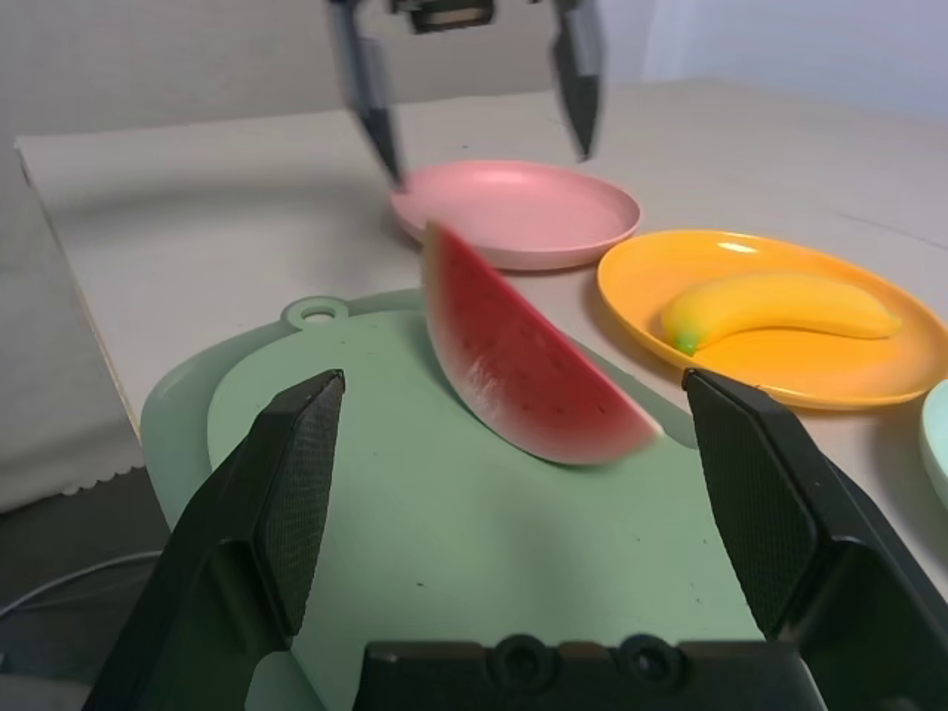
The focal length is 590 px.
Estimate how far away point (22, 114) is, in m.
0.789
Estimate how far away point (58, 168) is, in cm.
50.4
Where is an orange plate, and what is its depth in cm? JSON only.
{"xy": [808, 369], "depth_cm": 30.4}
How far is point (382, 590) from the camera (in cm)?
19.0
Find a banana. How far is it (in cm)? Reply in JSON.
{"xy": [716, 310], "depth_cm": 30.9}
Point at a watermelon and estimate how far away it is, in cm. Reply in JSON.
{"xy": [522, 376], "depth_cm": 23.3}
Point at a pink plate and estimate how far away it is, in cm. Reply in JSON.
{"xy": [531, 215], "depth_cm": 45.8}
